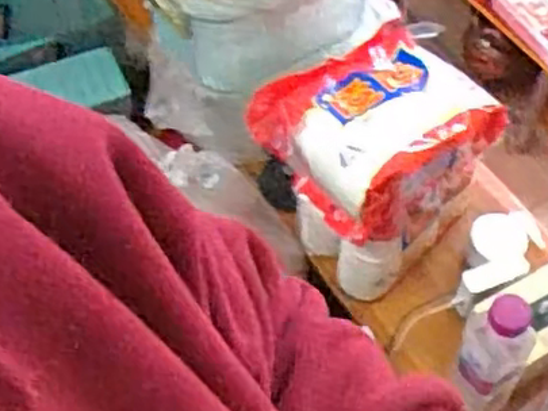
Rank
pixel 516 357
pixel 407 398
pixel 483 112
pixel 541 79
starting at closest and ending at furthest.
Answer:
pixel 407 398, pixel 516 357, pixel 483 112, pixel 541 79

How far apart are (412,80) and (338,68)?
0.08 m

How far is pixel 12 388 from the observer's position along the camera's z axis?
173 mm

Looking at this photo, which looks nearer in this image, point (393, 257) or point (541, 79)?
point (393, 257)

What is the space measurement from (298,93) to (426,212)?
0.659 feet

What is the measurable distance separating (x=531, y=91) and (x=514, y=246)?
139.4 centimetres

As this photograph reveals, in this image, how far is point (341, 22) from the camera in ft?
3.56

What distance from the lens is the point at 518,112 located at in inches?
91.47

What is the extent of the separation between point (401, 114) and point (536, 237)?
0.968 ft

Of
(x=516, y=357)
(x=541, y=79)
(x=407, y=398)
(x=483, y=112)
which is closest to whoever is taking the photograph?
(x=407, y=398)

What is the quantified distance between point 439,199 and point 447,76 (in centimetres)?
14.1

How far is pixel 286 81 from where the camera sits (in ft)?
3.04

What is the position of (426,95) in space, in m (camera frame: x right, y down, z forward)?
(0.166, -0.119, 0.903)

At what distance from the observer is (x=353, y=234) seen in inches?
35.71

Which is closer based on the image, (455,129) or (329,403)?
(329,403)

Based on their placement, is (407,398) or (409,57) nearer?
(407,398)

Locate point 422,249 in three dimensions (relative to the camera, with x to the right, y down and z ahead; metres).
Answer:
(0.185, 0.055, 1.045)

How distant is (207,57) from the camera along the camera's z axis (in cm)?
102.9

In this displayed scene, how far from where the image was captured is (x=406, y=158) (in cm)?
85.3

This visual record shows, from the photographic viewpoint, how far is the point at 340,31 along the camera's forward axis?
1.09m

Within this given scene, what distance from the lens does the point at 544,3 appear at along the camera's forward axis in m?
1.91

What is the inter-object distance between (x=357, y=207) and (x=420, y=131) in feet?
0.39

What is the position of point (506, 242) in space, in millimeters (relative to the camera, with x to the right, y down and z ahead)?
(280, 46, 1004)
